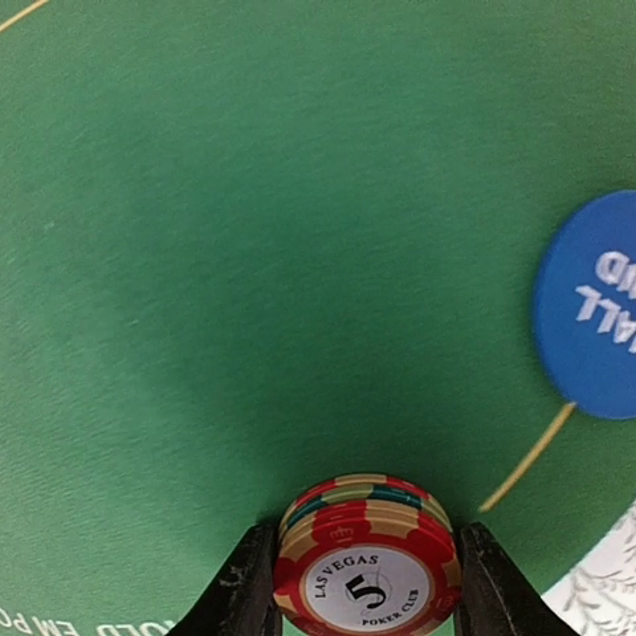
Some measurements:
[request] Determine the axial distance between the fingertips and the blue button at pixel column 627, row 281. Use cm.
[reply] 1.4 cm.
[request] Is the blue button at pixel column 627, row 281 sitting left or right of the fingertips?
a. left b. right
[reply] b. right
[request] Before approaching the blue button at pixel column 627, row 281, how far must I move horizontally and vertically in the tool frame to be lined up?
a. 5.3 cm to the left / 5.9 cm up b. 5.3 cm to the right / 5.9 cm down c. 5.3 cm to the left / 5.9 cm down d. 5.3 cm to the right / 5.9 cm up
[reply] d. 5.3 cm to the right / 5.9 cm up
